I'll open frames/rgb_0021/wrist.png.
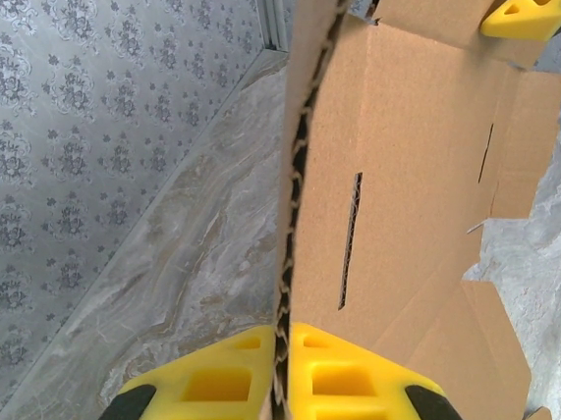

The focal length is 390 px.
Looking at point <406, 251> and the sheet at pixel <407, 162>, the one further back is point <406, 251>.
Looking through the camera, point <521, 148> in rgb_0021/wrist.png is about thirty-nine centimetres away.
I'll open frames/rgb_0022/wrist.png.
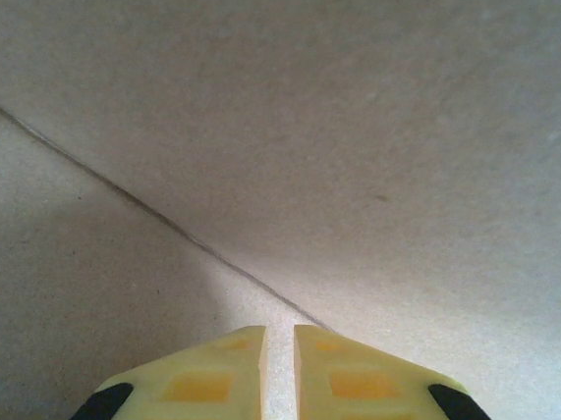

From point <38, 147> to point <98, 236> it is two centimetres.
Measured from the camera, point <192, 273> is ten centimetres away.
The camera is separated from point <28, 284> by seven centimetres.
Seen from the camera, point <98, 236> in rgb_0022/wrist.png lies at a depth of nine centimetres.
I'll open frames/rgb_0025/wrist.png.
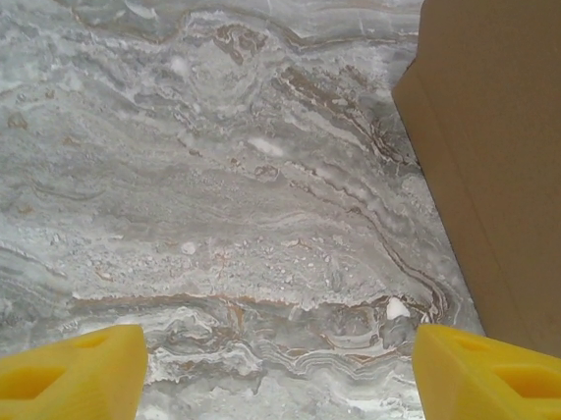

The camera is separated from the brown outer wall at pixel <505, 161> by twenty-six centimetres.
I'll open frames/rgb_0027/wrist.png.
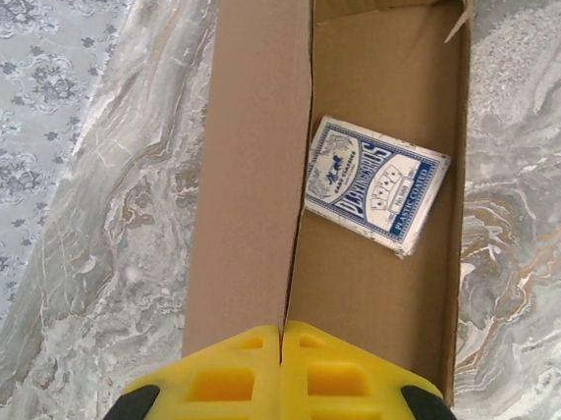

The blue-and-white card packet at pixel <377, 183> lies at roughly twenty-five centimetres from the camera.
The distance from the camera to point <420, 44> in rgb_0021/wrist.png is sixteen centimetres.
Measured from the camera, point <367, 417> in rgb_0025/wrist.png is twenty-nine centimetres away.
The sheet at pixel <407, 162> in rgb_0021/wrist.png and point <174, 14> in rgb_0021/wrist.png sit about fifty-five centimetres from each other.
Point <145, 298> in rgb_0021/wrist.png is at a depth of fifty-six centimetres.
